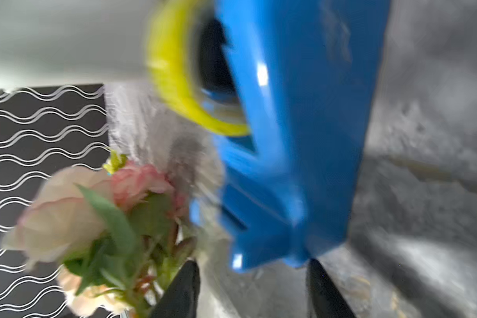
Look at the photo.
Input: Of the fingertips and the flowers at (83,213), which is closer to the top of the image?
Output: The flowers at (83,213) is closer to the top edge than the fingertips.
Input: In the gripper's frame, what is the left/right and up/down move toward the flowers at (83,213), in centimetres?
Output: It's 11.4 centimetres left and 3.9 centimetres down.
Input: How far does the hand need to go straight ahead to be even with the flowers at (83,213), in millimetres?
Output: Around 70 millimetres forward.
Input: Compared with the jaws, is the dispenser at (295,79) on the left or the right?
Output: Going by the photo, right.
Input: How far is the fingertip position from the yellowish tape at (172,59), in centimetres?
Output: About 7.5 centimetres.
